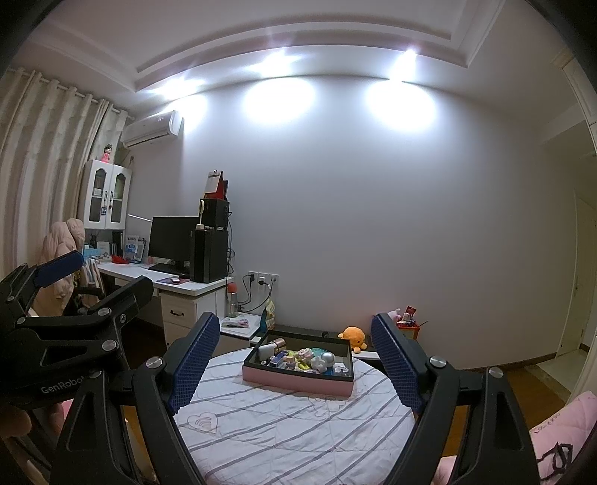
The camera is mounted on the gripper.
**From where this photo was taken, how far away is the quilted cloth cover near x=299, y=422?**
Roughly 384mm

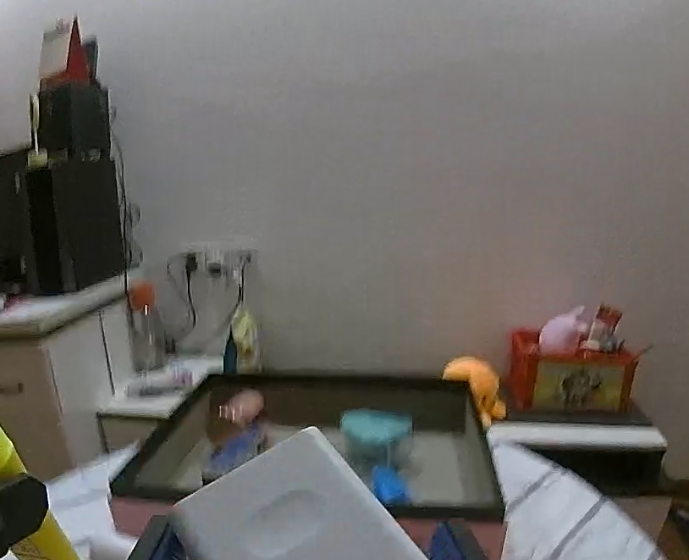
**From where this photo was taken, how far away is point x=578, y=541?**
Roughly 330mm

